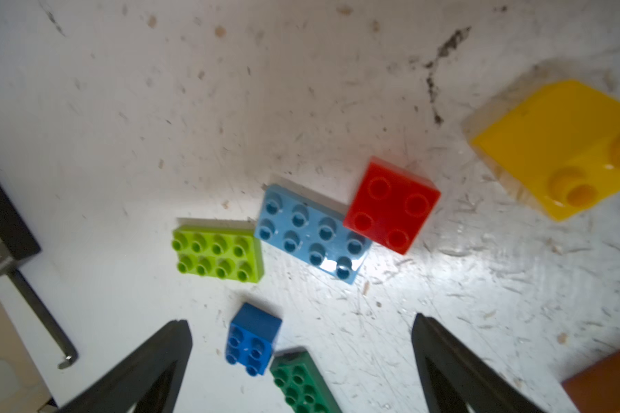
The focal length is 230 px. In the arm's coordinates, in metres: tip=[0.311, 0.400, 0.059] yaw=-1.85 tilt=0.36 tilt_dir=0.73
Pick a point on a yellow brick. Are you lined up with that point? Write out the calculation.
Yellow brick: pixel (555, 143)
Going straight down, the gripper lands at: (324, 267)
Gap right in the image ≈ 0.080 m
Gap up in the image ≈ 0.072 m
Image right, in the arm's axes = (cos(yaw), sin(yaw)) = (cos(-1.85), sin(-1.85)) = (-0.276, -0.961)
Image up, in the arm's axes = (-sin(yaw), cos(yaw)) = (0.961, -0.276)
Move = gap right · image right + gap up · image up = 0.080 · (-0.276, -0.961) + 0.072 · (0.961, -0.276) = (0.047, -0.097) m
Goal = tip + move = (0.311, 0.400) + (0.047, -0.097) = (0.358, 0.303) m
Length of the move = √(0.047² + (-0.097)²) = 0.108 m
Lined up (within 0.02 m)? 0.108 ≥ 0.02, so no
